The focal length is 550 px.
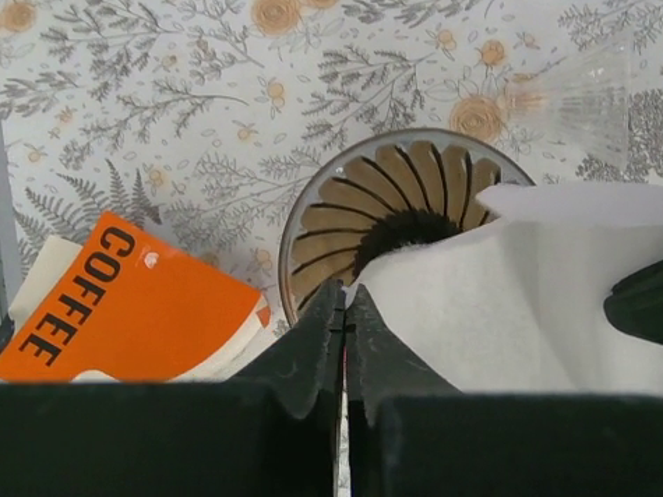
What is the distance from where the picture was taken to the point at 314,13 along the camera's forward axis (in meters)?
0.427

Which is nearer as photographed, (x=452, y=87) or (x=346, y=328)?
(x=346, y=328)

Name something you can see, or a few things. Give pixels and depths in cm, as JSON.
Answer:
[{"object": "dripper", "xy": [376, 196], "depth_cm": 23.7}, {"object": "filter", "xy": [559, 288], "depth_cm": 14.8}]

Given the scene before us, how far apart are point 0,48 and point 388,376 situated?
511 millimetres

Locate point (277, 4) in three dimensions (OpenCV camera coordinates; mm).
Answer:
(-44, -197, 431)

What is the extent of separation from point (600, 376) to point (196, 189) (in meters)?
0.344

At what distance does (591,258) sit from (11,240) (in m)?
0.458

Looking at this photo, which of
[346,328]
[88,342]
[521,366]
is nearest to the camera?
[346,328]

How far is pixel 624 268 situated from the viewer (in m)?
0.131

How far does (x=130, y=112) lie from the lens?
44.1 centimetres

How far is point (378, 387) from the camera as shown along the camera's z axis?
7.7 centimetres

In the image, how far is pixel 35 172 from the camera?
1.473ft

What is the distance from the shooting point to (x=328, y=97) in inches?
16.59

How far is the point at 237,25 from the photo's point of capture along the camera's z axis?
43.4 cm

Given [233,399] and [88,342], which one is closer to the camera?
[233,399]

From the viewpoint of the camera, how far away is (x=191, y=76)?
0.436 metres

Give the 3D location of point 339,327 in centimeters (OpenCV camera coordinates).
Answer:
(0.2, 1.5, 10.8)

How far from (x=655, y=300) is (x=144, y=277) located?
32.4 cm
